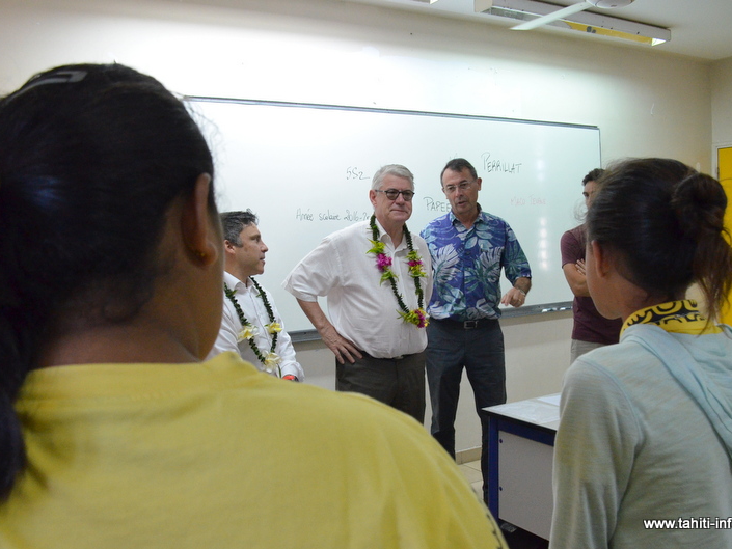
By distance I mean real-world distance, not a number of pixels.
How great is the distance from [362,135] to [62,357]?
11.7 ft

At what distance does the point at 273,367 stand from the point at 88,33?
202 centimetres

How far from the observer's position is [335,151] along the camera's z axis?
3.84 meters

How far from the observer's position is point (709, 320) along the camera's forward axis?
1108 mm

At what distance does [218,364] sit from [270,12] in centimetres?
354

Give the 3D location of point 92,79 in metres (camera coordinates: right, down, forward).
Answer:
(-0.24, -0.17, 0.54)

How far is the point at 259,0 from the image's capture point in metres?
3.60

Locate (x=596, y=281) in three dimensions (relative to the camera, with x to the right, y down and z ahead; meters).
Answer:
(0.46, 0.01, 1.22)

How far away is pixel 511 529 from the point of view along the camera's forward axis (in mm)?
2407

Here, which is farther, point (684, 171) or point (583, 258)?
point (583, 258)

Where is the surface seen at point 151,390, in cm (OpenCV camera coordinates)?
(-17, 9, 49)

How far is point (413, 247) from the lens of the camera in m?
3.38

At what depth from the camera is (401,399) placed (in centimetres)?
318

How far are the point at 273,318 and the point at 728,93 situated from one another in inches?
206

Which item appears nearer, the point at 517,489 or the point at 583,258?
the point at 517,489

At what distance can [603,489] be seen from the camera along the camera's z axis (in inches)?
39.3

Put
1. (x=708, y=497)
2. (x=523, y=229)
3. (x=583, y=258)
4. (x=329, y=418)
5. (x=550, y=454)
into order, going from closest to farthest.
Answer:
(x=329, y=418)
(x=708, y=497)
(x=550, y=454)
(x=583, y=258)
(x=523, y=229)

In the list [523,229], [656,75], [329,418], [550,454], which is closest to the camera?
[329,418]

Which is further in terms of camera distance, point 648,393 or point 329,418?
point 648,393

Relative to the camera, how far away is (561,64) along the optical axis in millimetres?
4898

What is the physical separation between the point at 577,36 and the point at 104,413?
207 inches

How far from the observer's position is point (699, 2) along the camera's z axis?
14.0ft

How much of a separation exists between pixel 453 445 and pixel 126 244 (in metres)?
3.38
